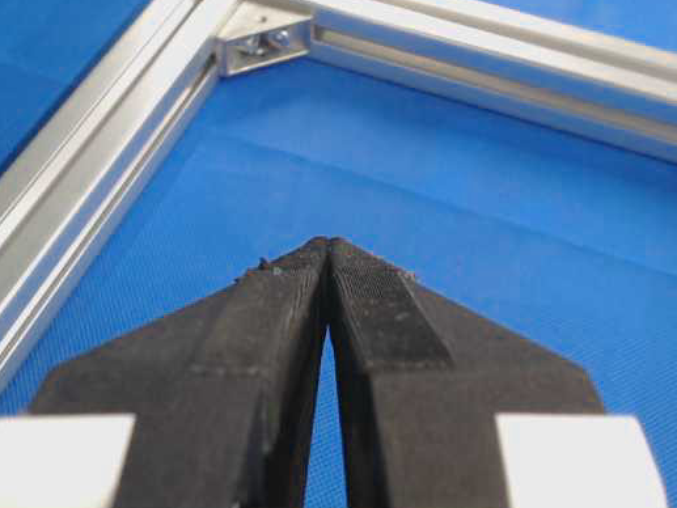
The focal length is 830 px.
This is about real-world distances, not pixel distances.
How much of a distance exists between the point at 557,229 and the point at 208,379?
22.9cm

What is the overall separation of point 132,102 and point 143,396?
229 millimetres

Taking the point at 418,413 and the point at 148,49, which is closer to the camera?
the point at 418,413

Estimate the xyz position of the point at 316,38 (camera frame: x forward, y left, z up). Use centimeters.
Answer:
(32.8, 0.9, 8.5)

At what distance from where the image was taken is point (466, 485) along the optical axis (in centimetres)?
6.6

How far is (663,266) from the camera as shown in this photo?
280 mm

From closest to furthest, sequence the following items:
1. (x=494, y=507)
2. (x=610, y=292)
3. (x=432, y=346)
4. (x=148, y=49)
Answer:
1. (x=494, y=507)
2. (x=432, y=346)
3. (x=610, y=292)
4. (x=148, y=49)

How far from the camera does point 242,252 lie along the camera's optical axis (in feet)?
0.902

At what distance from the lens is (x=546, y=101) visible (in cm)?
30.7

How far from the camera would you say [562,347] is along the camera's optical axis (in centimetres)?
26.0

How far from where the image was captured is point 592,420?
0.235ft

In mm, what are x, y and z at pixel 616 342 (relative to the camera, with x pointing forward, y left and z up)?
(262, -86, -27)

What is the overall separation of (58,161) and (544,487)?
0.768 feet

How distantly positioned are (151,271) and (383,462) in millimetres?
209

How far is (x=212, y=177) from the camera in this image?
29.4 centimetres

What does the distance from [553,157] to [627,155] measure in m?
0.029

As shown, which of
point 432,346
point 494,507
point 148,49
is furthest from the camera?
point 148,49

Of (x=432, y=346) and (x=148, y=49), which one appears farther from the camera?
(x=148, y=49)

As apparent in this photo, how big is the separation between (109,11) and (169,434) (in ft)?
1.025

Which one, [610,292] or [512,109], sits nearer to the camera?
[610,292]

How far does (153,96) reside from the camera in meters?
0.288

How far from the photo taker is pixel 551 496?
6.5cm

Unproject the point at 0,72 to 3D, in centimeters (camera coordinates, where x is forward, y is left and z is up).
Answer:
(32.0, 13.2, 7.1)
